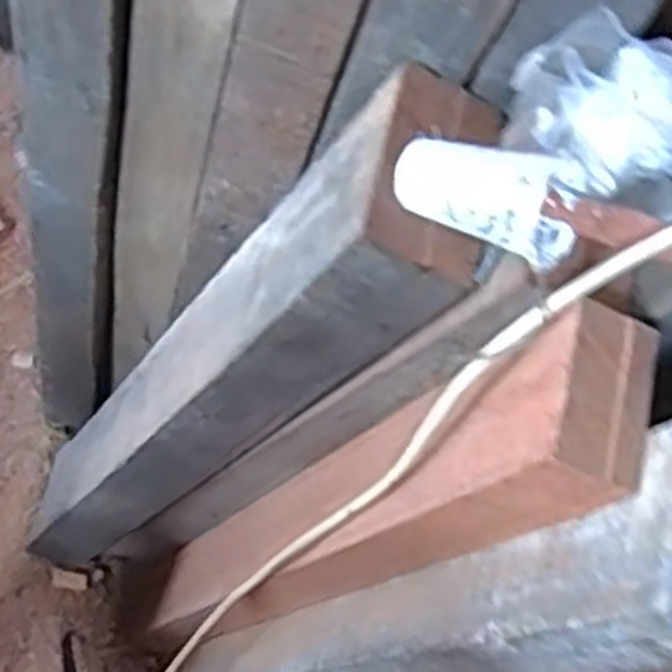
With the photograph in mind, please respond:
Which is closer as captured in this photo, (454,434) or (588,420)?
(588,420)

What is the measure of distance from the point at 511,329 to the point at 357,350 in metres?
0.149

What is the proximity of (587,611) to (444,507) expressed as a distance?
0.128 m

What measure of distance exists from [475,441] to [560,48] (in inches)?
9.47

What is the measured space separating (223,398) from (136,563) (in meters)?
0.604

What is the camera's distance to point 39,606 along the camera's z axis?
4.474 feet

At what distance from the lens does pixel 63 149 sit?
90.0cm

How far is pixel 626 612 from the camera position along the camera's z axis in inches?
19.90

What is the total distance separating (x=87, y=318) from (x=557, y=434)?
749 mm

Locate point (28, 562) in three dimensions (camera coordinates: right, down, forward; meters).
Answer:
(-0.417, 0.308, 1.383)

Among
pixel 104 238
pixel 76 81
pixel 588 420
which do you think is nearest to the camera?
pixel 588 420

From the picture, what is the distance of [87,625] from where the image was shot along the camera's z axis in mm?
1345

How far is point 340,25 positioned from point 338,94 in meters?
0.052

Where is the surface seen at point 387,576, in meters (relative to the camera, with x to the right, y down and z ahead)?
(0.040, 0.189, 0.792)

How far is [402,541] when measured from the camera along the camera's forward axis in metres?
0.705

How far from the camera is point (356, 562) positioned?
0.774 metres

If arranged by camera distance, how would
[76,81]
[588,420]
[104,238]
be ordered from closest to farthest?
[588,420], [76,81], [104,238]

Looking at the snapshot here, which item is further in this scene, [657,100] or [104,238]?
[104,238]

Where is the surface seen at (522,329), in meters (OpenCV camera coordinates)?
(0.111, -0.004, 0.601)

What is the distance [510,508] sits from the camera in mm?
588

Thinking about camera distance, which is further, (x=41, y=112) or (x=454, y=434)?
(x=41, y=112)

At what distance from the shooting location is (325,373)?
2.515 feet

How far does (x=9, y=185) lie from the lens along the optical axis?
5.346 feet
